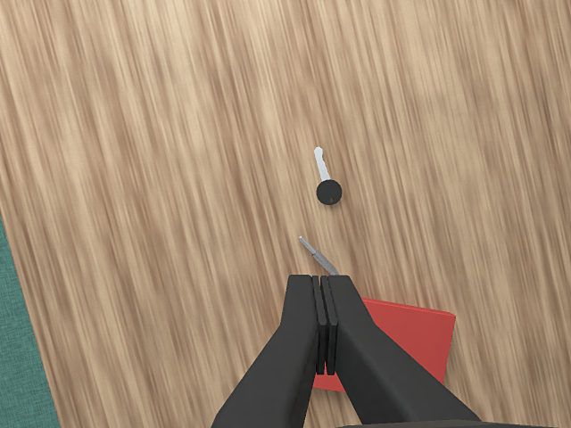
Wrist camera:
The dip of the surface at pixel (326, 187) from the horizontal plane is 0°.
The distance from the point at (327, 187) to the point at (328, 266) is 6 cm.
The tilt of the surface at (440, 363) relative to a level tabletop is 0°.
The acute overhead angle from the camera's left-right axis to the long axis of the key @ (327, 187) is 66°.
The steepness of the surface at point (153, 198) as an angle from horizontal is 0°.
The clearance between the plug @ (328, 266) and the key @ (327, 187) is 3 cm.
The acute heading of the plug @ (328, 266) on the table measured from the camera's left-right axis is 47°.
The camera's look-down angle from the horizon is 85°.
